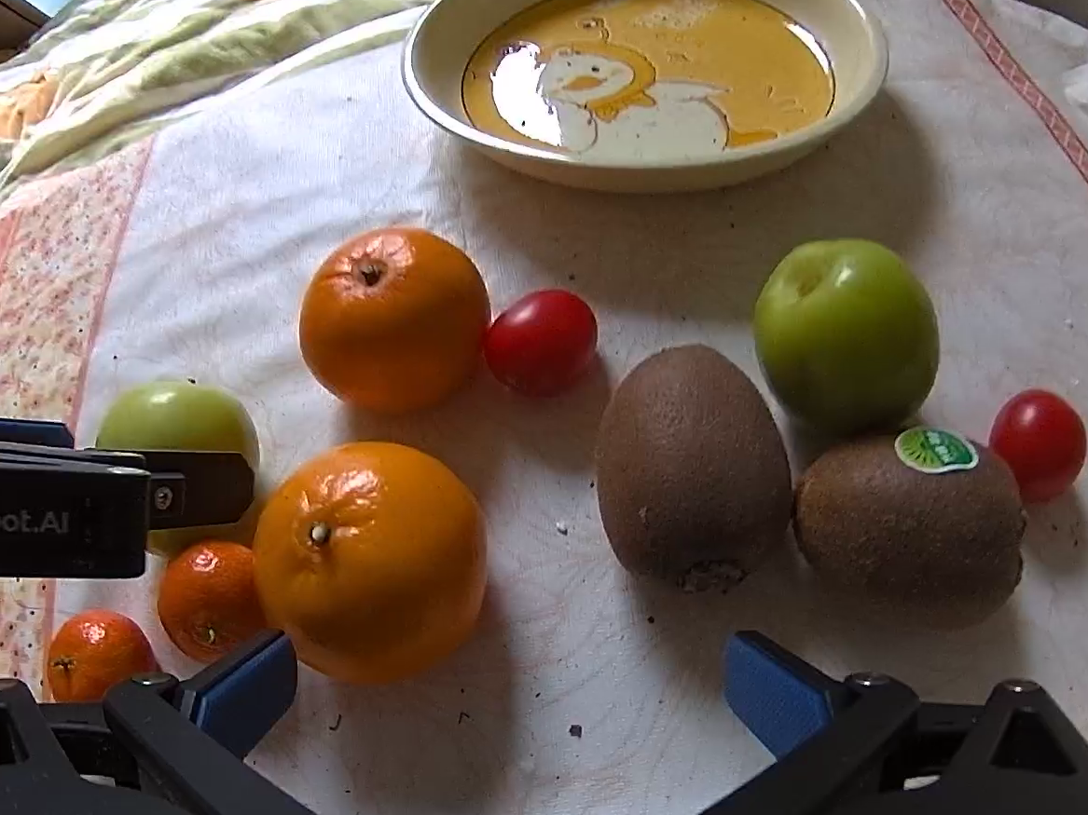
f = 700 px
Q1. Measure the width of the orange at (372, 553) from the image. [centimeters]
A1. about 5.7 centimeters

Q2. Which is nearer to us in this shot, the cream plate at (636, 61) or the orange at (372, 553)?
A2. the orange

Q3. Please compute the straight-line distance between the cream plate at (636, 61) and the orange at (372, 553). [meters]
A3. about 0.239 meters

